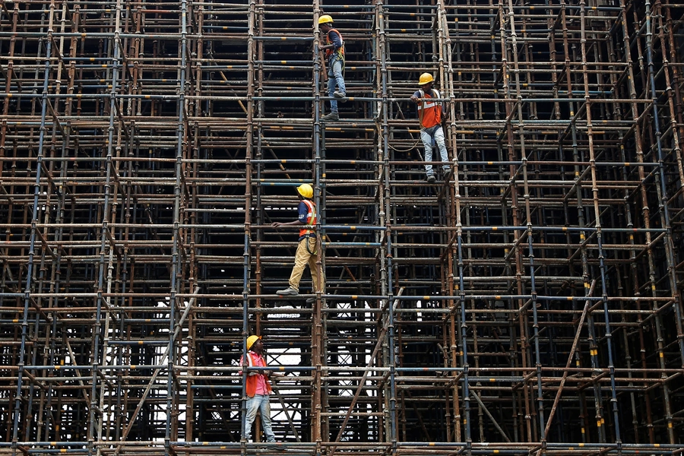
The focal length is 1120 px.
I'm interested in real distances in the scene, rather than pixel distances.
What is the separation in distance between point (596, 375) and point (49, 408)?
469 inches

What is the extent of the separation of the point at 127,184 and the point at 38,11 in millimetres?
5551

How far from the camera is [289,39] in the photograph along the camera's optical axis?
26.7 metres

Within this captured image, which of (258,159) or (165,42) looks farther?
(165,42)

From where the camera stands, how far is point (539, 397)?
23156mm

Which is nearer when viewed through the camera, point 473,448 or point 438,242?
point 473,448

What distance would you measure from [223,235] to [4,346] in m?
6.96

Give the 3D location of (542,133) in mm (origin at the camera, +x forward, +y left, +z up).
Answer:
(28109, -5006, 2365)

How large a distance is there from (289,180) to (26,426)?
25.6 feet

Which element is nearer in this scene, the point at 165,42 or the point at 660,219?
the point at 660,219

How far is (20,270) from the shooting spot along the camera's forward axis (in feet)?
88.4

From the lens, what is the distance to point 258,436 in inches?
955

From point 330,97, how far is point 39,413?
9685 millimetres

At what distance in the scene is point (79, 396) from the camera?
2775 centimetres

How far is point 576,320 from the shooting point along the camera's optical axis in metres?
25.8

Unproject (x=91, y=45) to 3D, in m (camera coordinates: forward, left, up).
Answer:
(31.86, 7.10, 5.16)

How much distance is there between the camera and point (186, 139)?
26.9 meters

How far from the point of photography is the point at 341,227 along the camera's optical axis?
24.0m

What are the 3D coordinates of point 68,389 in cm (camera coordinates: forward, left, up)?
(2458, 597, -353)

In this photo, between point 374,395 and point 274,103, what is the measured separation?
29.6 feet

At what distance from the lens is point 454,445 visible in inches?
886
